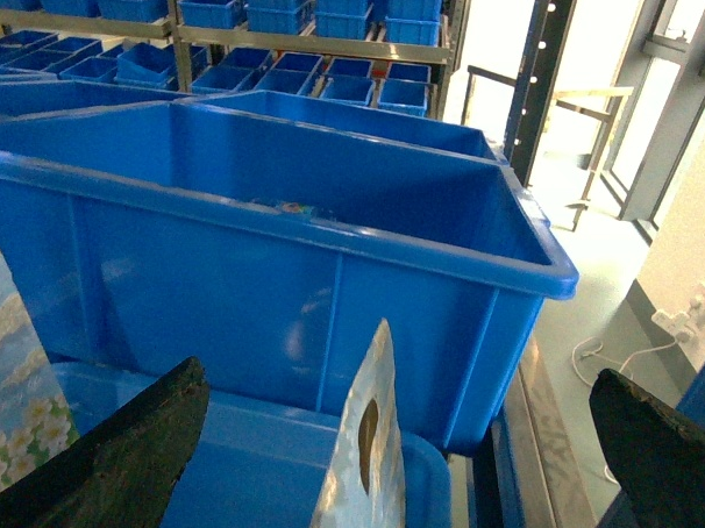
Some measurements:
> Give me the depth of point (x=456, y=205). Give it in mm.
608
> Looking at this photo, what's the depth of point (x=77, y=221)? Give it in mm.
311
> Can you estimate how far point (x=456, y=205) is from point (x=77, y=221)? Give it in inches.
17.2
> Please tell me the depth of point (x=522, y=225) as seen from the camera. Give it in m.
0.378
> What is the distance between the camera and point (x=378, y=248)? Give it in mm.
281
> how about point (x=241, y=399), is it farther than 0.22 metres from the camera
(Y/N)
Y
